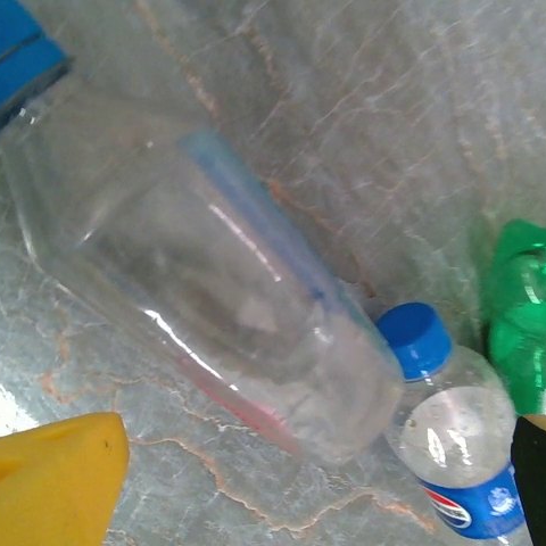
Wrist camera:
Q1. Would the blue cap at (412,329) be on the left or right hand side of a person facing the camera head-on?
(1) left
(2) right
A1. (1)

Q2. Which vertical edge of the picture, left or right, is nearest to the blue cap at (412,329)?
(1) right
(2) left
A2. (1)

